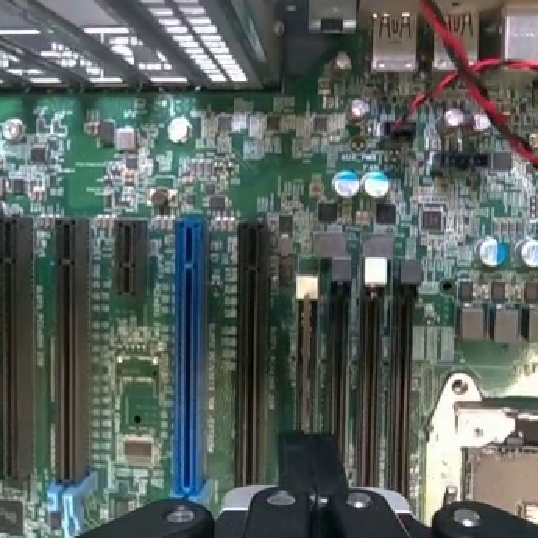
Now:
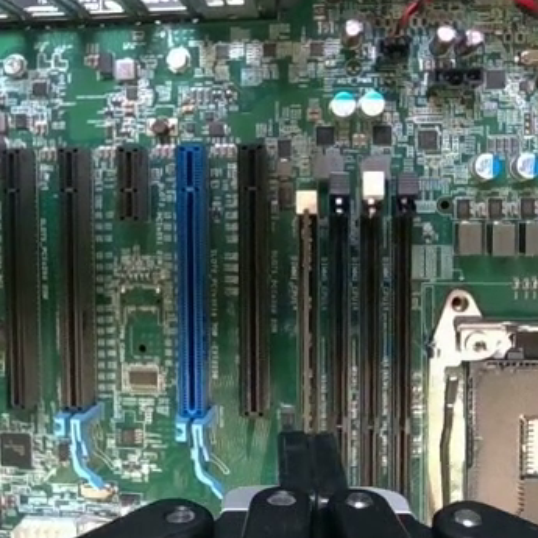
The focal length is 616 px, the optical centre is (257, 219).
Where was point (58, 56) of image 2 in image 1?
[57, 122]
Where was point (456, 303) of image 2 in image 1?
[456, 386]
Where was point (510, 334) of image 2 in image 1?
[510, 420]
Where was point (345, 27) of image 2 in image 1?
[351, 105]
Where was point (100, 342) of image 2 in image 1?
[95, 412]
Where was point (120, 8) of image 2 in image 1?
[121, 78]
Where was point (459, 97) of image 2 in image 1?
[465, 178]
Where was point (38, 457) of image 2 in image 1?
[30, 525]
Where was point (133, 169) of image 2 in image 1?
[132, 243]
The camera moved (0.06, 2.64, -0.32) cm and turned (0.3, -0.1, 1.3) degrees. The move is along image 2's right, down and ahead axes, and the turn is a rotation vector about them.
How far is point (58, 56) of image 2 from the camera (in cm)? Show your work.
Same point in image 1: (57, 122)
Lens distortion: small
Without the rotation = (57, 122) rotated by (-0.3, 0.1, -1.3) degrees = (56, 130)
Parallax in y = 130 - 56 = 74 px
Pixels from centre = 130 - 219 = -89 px
Depth = (focal length · move down - pixels from centre · move ahead) / parallax = (616 · 2.64 - (-89) · (-0.32)) / 74 = (1626.24 - 28.48) / 74 = 1597.76 / 74 = 21.6 cm
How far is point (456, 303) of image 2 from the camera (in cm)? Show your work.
Same point in image 1: (456, 386)
Lens distortion: small
Without the rotation = (456, 386) rotated by (-0.3, 0.1, -1.3) degrees = (461, 385)
Parallax in y = 385 - 303 = 82 px
Pixels from centre = 385 - 219 = 166 px
Depth = (focal length · move down - pixels from centre · move ahead) / parallax = (616 · 2.64 - 166 · (-0.32)) / 82 = (1626.24 - (-53.12)) / 82 = 1679.36 / 82 = 20.5 cm
